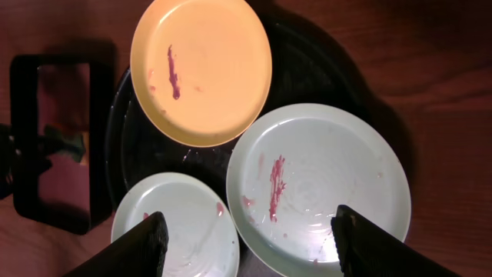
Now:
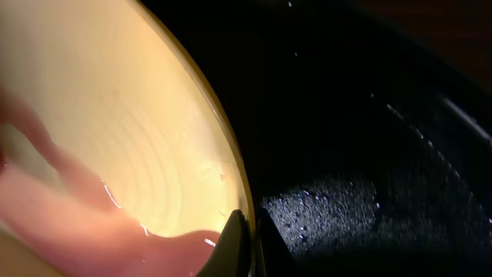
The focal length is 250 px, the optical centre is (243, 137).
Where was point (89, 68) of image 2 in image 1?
[199, 44]
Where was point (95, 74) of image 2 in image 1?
[200, 46]
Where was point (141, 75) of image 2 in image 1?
[215, 43]
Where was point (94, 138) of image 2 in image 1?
[197, 69]
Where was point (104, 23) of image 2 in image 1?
[205, 30]
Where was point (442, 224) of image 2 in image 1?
[313, 75]
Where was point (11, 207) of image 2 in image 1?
[159, 107]
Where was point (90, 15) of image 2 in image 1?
[201, 29]
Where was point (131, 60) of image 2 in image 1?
[212, 39]
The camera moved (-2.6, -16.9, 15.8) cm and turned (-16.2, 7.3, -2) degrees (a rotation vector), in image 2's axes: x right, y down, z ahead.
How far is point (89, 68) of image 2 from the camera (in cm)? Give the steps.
In image 1: (199, 44)
Lens distortion: small
Corrected for the turn = (199, 44) rotated by (16.2, -7.3, 2) degrees = (160, -57)
Parallax in y = -57 - 68 = -125 px
Pixels from centre = -57 - 137 = -194 px
Depth = (focal length · move down - pixels from centre · move ahead) / parallax = (250 · (-16.9) - (-194) · 15.8) / (-125) = (-4225 - (-3065.2)) / (-125) = -1159.8 / (-125) = 9.3 cm
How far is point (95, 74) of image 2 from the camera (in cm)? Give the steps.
In image 1: (200, 46)
Lens distortion: small
Corrected for the turn = (200, 46) rotated by (16.2, -7.3, 2) degrees = (161, -54)
Parallax in y = -54 - 74 = -128 px
Pixels from centre = -54 - 137 = -191 px
Depth = (focal length · move down - pixels from centre · move ahead) / parallax = (250 · (-16.9) - (-191) · 15.8) / (-128) = (-4225 - (-3017.8)) / (-128) = -1207.2 / (-128) = 9.4 cm
